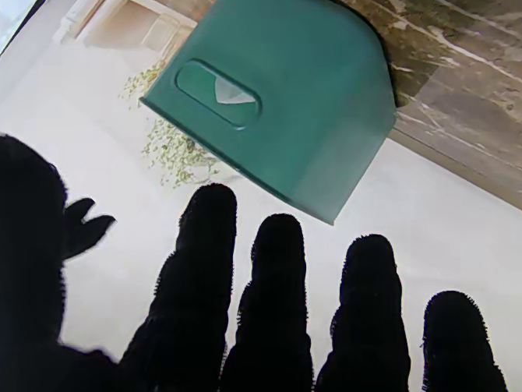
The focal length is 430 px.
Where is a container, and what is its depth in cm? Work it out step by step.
Pixel: (283, 88)
Opposite edges: (232, 168), (342, 6)
Size in the image = sqrt((342 - 232)**2 + (168 - 6)**2) = 196 px
Actual size ~ 14.3 cm
Depth = focal length * actual size / size in the image = 430 * 14.3 / 196 = 31.4 cm
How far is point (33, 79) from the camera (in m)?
1.06
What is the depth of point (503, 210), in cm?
55.6
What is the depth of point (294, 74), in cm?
30.8
